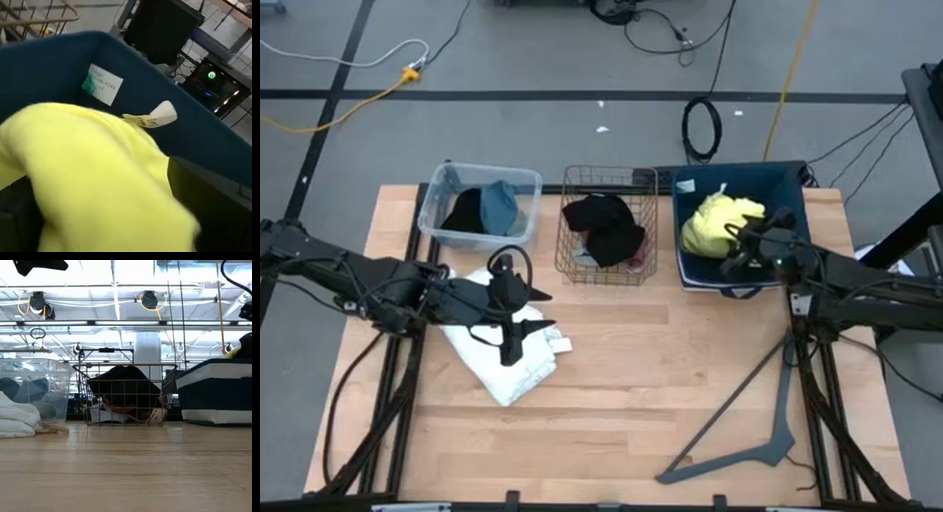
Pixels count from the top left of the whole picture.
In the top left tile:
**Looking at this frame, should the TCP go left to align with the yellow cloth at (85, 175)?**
Yes.

